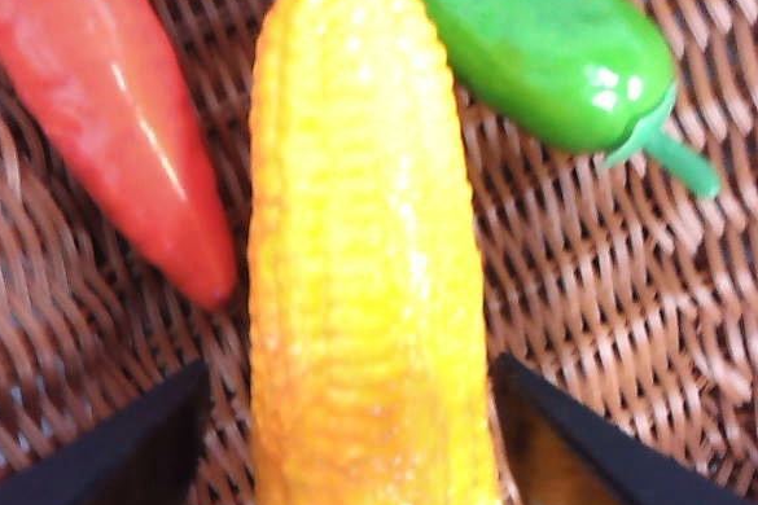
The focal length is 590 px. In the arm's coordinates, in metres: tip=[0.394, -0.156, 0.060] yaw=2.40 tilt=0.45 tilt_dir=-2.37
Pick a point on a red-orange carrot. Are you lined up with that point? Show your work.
Red-orange carrot: at (96, 101)
Spot straight below the gripper: (358, 372)
Error right in the image ≈ -0.053 m
Error up in the image ≈ 0.055 m
Image right, in the arm's axes = (cos(yaw), sin(yaw)) = (cos(2.40), sin(2.40)) = (-0.737, 0.675)
Image up, in the arm's axes = (-sin(yaw), cos(yaw)) = (-0.675, -0.737)
Move = error right · image right + error up · image up = -0.053 · (-0.737, 0.675) + 0.055 · (-0.675, -0.737) = (0.002, -0.076) m
New position = tip + move = (0.394, -0.156) + (0.002, -0.076) = (0.396, -0.232) m
Distance to move = √(0.002² + (-0.076)²) = 0.076 m
Lined up (within 0.02 m)? 0.076 ≥ 0.02, so no
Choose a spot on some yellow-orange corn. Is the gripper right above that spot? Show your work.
Yellow-orange corn: at (371, 310)
Spot straight below the gripper: (358, 372)
Error right in the image ≈ 0.001 m
Error up in the image ≈ 0.013 m
Image right, in the arm's axes = (cos(yaw), sin(yaw)) = (cos(2.40), sin(2.40)) = (-0.737, 0.675)
Image up, in the arm's axes = (-sin(yaw), cos(yaw)) = (-0.675, -0.737)
Move = error right · image right + error up · image up = 0.001 · (-0.737, 0.675) + 0.013 · (-0.675, -0.737) = (-0.010, -0.009) m
New position = tip + move = (0.394, -0.156) + (-0.010, -0.009) = (0.384, -0.165) m
Distance to move = √((-0.010)² + (-0.009)²) = 0.013 m
Lined up (within 0.02 m)? 0.013 < 0.02, so yes
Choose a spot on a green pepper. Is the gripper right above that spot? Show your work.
Green pepper: at (537, 38)
Spot straight below the gripper: (358, 372)
Error right in the image ≈ 0.036 m
Error up in the image ≈ 0.068 m
Image right, in the arm's axes = (cos(yaw), sin(yaw)) = (cos(2.40), sin(2.40)) = (-0.737, 0.675)
Image up, in the arm's axes = (-sin(yaw), cos(yaw)) = (-0.675, -0.737)
Move = error right · image right + error up · image up = 0.036 · (-0.737, 0.675) + 0.068 · (-0.675, -0.737) = (-0.072, -0.026) m
New position = tip + move = (0.394, -0.156) + (-0.072, -0.026) = (0.322, -0.182) m
Distance to move = √((-0.072)² + (-0.026)²) = 0.077 m
Lined up (within 0.02 m)? 0.077 ≥ 0.02, so no
